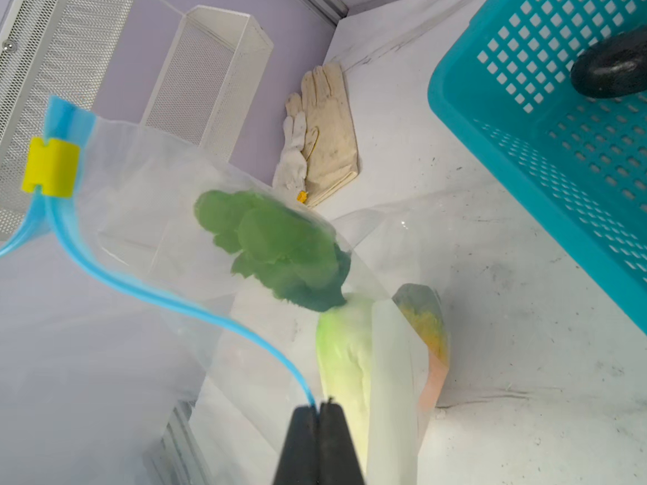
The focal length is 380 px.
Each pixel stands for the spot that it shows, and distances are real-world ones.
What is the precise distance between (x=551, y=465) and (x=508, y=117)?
249mm

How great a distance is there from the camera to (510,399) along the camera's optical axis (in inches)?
12.04

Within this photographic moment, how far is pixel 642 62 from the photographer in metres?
0.258

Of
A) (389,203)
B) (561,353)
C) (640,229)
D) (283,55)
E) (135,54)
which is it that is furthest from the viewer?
(283,55)

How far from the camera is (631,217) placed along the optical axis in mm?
270

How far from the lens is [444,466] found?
330 millimetres

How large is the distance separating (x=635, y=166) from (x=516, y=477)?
9.01 inches

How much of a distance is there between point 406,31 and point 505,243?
32.0 cm

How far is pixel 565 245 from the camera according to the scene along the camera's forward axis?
20.6cm

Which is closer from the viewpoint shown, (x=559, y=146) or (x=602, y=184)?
(x=602, y=184)

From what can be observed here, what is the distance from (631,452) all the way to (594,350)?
0.187ft

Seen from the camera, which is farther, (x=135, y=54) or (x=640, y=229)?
(x=135, y=54)

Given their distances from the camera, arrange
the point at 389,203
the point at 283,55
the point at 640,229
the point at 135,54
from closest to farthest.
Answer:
the point at 640,229 → the point at 389,203 → the point at 135,54 → the point at 283,55

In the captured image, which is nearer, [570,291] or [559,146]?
[570,291]

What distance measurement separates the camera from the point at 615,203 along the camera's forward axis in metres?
0.278

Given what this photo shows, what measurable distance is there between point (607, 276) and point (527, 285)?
0.129 meters

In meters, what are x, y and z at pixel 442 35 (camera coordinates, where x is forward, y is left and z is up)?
(0.450, -0.146, 0.240)

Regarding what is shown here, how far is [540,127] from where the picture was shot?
0.329 metres

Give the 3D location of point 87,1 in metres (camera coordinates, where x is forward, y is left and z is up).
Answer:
(0.350, 0.235, 0.225)

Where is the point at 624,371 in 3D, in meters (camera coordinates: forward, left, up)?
(0.260, -0.198, -0.078)

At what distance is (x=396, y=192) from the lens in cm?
44.1

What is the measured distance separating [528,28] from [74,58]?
42.1cm

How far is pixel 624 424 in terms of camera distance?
0.835 feet
